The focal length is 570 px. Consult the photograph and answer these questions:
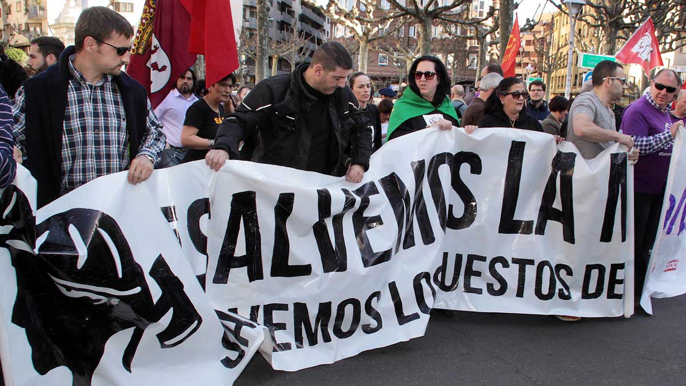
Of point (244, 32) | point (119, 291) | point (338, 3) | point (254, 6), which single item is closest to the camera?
point (119, 291)

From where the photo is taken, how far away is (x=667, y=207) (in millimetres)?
4270

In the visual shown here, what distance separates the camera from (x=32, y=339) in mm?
2473

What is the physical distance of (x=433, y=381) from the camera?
10.5 feet

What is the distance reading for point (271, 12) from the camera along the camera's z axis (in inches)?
3044

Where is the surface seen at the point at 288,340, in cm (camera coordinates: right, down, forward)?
(-32, 86, 331)

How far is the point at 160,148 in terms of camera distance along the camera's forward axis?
3.12 m

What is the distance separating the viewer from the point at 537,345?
146 inches

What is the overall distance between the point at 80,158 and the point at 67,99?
299mm

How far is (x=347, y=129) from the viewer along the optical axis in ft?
12.5

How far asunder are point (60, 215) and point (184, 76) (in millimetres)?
3409

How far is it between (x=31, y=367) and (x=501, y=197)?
304 centimetres

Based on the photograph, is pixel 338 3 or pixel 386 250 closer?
pixel 386 250

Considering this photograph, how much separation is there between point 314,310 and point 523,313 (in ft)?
5.43

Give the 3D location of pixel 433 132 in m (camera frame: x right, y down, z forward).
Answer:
(0.64, -0.42, 3.99)

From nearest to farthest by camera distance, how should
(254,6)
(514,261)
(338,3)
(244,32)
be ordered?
(514,261) → (338,3) → (244,32) → (254,6)

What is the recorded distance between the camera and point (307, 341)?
132 inches

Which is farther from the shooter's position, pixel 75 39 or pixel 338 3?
pixel 338 3

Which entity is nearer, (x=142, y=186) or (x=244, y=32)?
(x=142, y=186)

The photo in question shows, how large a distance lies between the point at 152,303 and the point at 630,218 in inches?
128

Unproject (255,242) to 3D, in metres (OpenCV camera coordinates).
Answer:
(-0.50, 0.29, 3.26)

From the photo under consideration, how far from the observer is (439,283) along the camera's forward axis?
13.1ft

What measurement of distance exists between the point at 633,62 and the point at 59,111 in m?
11.2
